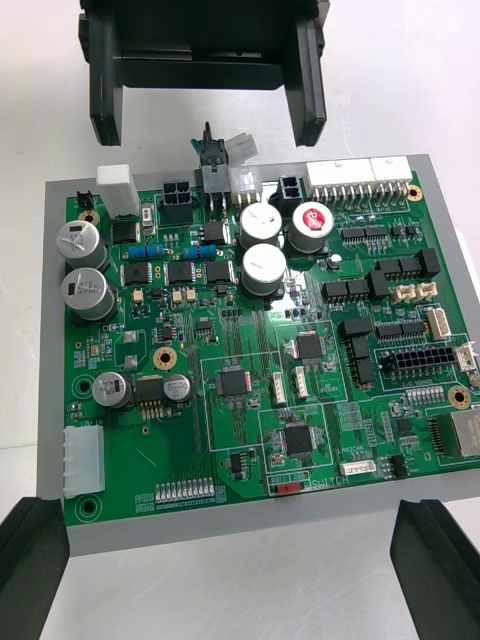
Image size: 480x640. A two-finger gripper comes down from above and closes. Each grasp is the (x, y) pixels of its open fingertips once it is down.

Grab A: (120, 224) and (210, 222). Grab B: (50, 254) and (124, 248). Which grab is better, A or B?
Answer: B

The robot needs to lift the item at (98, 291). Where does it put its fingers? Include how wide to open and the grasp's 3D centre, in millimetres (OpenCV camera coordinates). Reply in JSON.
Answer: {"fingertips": [[41, 284], [137, 267]], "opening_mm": 40, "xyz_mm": [-61, -19, 165]}

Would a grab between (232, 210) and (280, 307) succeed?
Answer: Yes

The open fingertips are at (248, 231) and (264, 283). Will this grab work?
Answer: No

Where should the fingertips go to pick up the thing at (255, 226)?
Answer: [[233, 183], [290, 338]]

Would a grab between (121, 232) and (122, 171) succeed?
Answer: Yes

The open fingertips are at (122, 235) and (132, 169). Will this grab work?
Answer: Yes

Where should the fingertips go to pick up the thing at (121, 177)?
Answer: [[116, 246], [126, 159]]

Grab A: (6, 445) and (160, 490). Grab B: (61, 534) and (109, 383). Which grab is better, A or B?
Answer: A

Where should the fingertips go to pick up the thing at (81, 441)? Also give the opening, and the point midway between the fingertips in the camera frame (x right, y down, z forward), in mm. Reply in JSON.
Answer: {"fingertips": [[37, 465], [135, 453]], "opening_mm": 36, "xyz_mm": [-55, 51, 145]}

